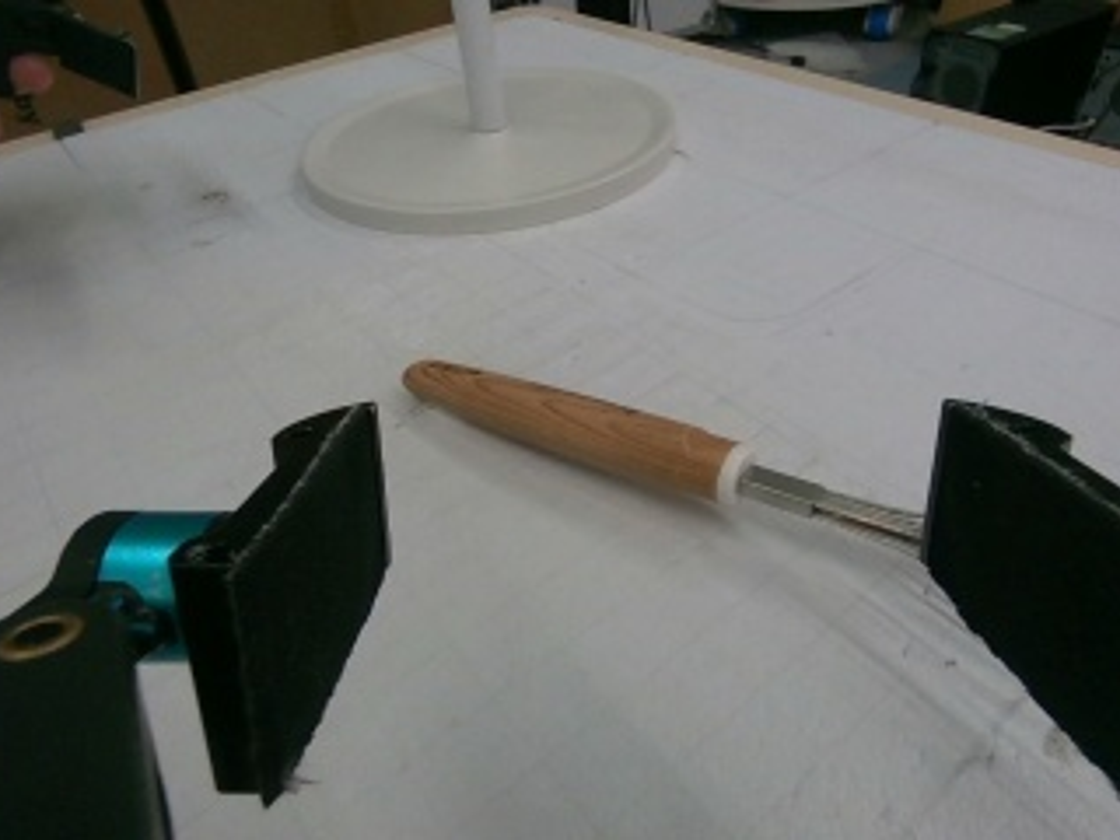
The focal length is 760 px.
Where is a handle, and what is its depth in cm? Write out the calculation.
Pixel: (652, 449)
Opposite edges: (566, 457), (583, 397)
Apparent size = √((583 - 566)² + (457 - 397)²) = 62 px
True size ≈ 1.8 cm
Depth = focal length × true size / apparent size = 760 × 1.8 / 62 = 22.1 cm
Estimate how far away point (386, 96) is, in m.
0.487
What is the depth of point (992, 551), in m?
0.089
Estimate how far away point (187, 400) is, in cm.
27.3
